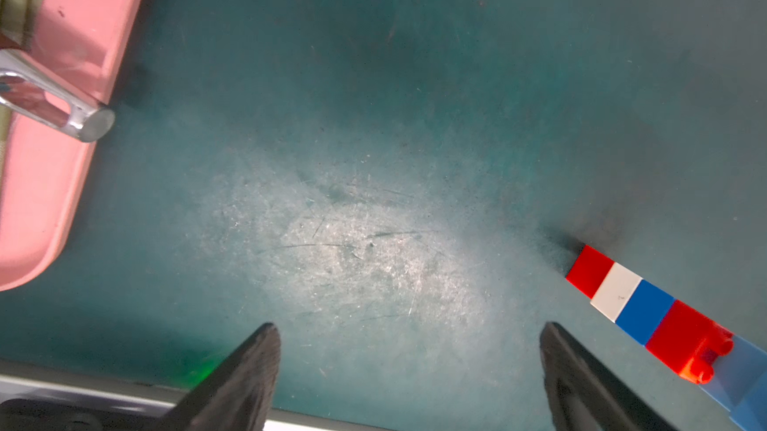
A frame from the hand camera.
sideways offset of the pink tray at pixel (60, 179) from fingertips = Left by 17 cm.
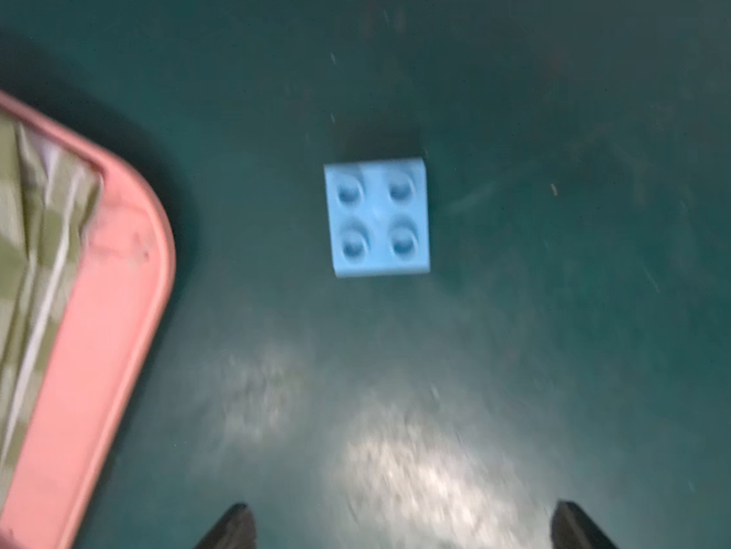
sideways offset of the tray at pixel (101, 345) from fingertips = Left by 12 cm.
